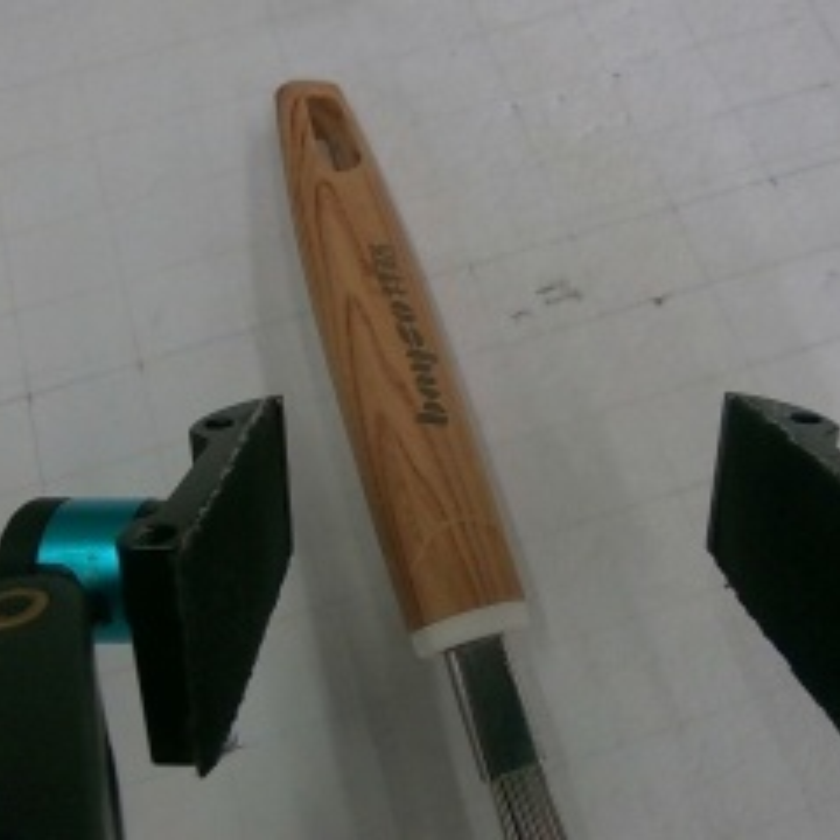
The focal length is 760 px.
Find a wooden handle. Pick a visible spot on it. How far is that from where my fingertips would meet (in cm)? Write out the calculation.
Where the fingertips would meet: at (482, 463), depth ≈ 11.2 cm
Wooden handle: at (432, 498), depth ≈ 12.5 cm
Forward = object depth − fingertip depth = 12.5 − 11.2 = 1.3 cm
Right of the fingertips ≈ -0.7 cm
Down from the fingertips ≈ 0.6 cm
Distance = √(forward² + right² + down²) = √(1.3² + (-0.7)² + 0.6²) = 1.6 cm
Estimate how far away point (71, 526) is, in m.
0.077
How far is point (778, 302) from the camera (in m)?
0.160
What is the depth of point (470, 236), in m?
0.166
